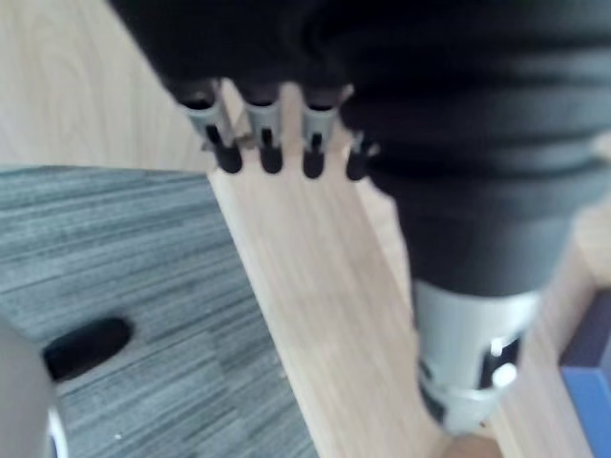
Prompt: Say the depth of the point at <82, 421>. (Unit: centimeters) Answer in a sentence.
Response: The point at <82, 421> sits about 43.0cm away.

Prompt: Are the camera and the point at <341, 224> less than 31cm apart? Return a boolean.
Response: false

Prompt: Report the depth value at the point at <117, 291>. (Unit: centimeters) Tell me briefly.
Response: Maybe 49.8cm.

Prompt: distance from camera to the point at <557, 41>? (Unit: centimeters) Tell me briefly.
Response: Estimated at 3.0cm.

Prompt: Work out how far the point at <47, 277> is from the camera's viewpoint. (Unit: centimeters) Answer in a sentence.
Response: The camera is 45.5cm from the point at <47, 277>.

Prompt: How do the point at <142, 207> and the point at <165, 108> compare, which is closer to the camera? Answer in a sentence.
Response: The point at <165, 108> is closer to the camera.

